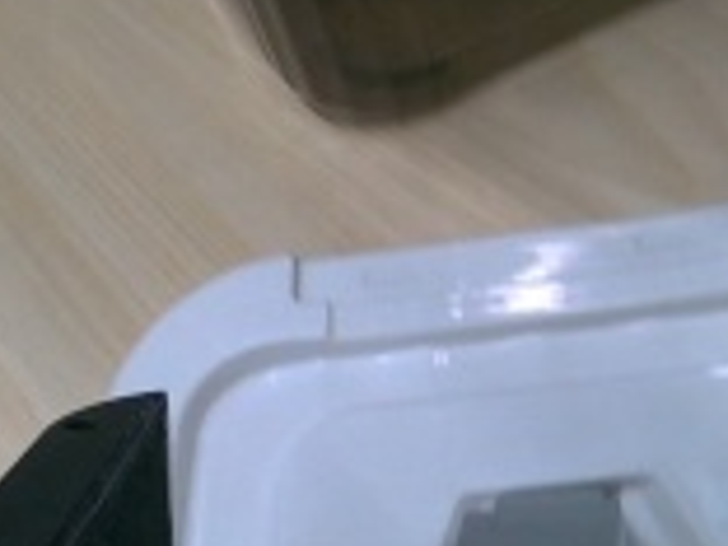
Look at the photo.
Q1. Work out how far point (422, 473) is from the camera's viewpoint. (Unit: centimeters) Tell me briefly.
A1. The range from the camera to point (422, 473) is 18.2 cm.

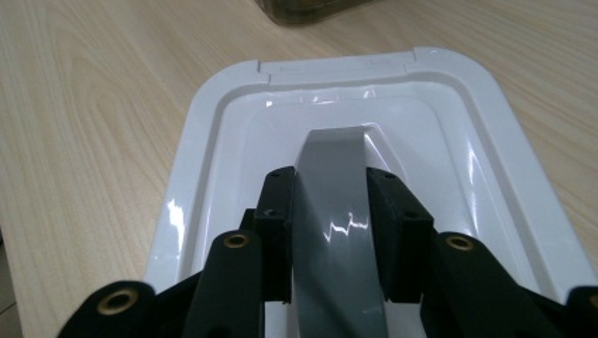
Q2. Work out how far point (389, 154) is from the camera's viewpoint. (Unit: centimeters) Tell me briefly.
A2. The range from the camera to point (389, 154) is 15.4 cm.

